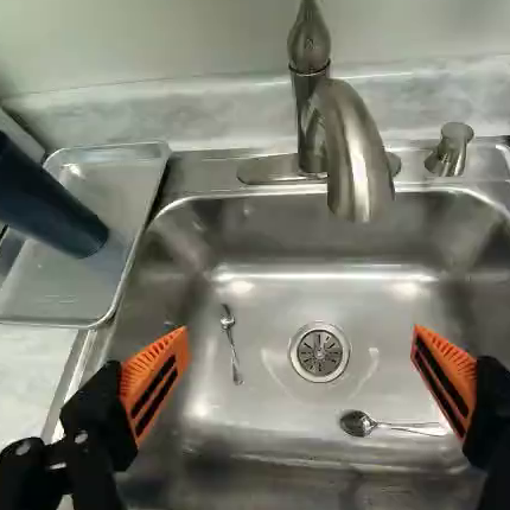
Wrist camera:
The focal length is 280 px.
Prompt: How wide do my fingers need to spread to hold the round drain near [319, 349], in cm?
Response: 11.2cm

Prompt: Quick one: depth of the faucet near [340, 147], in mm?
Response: 205mm

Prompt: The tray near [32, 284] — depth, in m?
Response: 0.417m

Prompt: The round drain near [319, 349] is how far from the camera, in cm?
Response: 55.0cm

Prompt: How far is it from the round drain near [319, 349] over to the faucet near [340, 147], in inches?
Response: 16.7in

